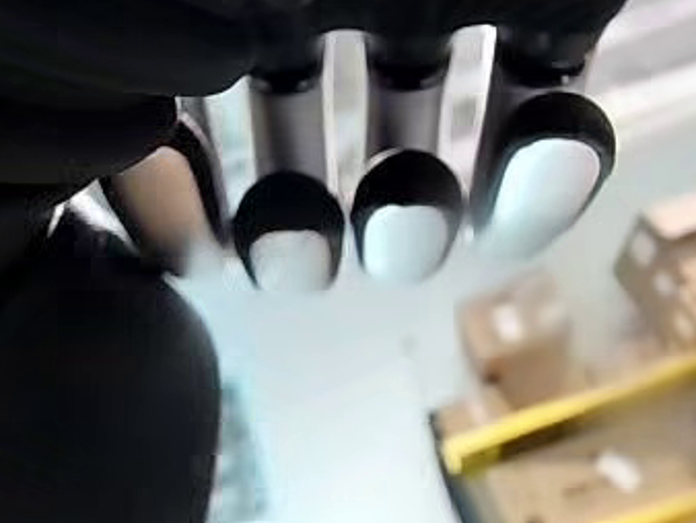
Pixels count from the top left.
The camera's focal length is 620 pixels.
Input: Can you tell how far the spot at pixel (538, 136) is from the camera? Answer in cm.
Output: Looks like 11.1 cm.
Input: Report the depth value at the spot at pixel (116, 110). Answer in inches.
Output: Depth: 2.7 in.
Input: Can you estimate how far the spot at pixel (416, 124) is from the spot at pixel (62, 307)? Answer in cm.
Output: approx 7.8 cm
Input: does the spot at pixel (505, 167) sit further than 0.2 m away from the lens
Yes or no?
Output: No
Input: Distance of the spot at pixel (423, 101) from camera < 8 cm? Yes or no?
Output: No
